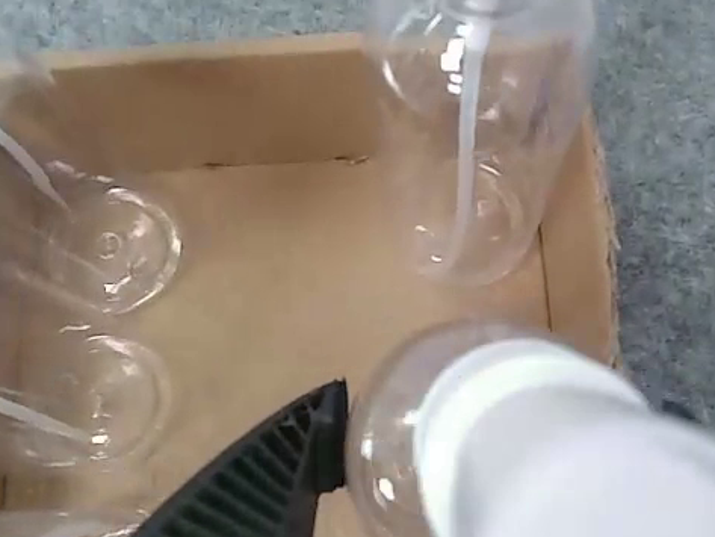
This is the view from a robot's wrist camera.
In terms of distance to the camera, between the surface at <284, 469> and the surface at <694, 148> the larger belongs to the surface at <694, 148>.
Looking through the camera, the surface at <241, 384> is about 21.5 cm away.
The surface at <676, 171> and the surface at <38, 161> are 22.3 cm apart.
